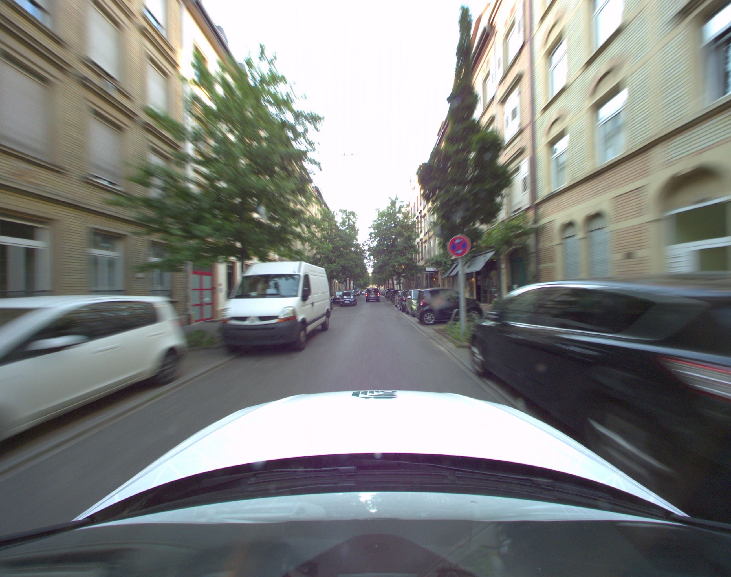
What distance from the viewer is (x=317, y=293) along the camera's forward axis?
8977mm

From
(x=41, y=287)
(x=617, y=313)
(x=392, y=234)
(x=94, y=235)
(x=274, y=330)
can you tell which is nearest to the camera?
(x=617, y=313)

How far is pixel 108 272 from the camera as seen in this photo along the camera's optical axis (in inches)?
361

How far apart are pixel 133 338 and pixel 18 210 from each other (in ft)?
19.5

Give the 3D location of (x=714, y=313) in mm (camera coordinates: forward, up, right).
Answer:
(1610, -158, 2025)

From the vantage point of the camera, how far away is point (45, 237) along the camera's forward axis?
7.18 m

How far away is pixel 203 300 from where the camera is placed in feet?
44.5

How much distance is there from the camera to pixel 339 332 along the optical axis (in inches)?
395

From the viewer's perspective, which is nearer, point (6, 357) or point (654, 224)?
point (6, 357)

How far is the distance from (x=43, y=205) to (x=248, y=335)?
6.37 metres

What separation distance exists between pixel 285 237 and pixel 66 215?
590 centimetres

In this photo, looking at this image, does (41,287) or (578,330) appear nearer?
(578,330)

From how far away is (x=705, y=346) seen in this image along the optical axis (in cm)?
159

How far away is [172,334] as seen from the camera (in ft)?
15.9

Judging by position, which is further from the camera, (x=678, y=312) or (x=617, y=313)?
(x=617, y=313)

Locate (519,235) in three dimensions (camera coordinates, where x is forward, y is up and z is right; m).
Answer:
(11.91, 2.22, 6.48)

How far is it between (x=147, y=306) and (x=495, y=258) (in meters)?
13.4

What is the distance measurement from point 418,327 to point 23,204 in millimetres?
11895

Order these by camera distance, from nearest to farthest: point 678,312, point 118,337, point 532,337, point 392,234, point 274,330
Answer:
point 678,312, point 532,337, point 118,337, point 274,330, point 392,234

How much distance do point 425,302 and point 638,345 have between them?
31.4 ft

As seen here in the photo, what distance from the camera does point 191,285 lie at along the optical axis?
12643mm

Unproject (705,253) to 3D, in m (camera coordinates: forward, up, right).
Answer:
(6.45, 0.79, 7.89)

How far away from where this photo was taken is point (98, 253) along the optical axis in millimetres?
8560
